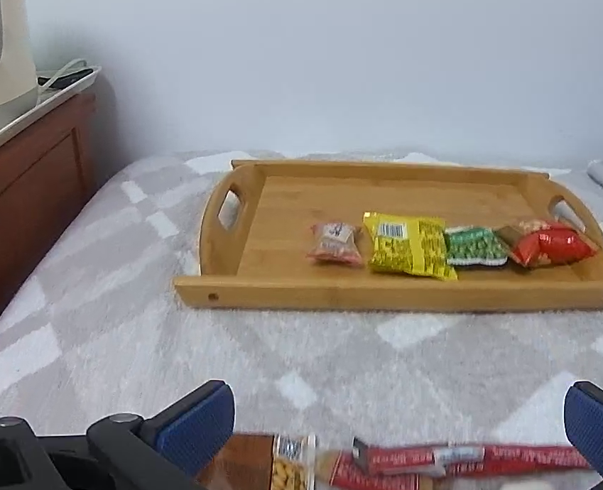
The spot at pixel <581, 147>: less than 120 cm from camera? Yep.
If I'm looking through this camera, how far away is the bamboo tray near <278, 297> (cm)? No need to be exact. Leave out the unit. 41
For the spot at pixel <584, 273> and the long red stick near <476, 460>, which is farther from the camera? spot at pixel <584, 273>
